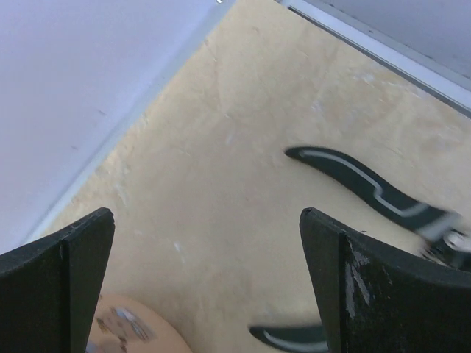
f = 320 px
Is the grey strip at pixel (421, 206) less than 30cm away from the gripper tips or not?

Yes

